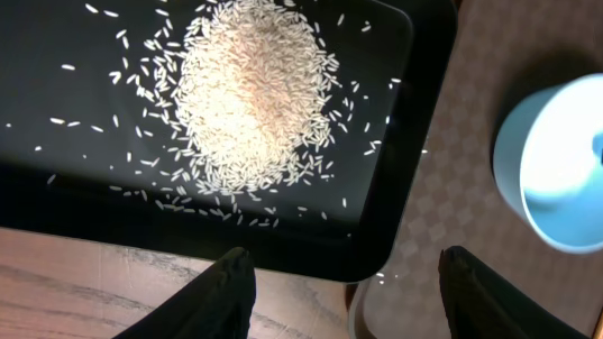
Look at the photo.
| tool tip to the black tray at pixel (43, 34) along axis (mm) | 133 |
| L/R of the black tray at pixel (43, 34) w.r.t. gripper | left |
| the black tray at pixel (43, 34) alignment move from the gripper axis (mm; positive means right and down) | (-166, -36) |
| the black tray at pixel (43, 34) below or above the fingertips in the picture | above |
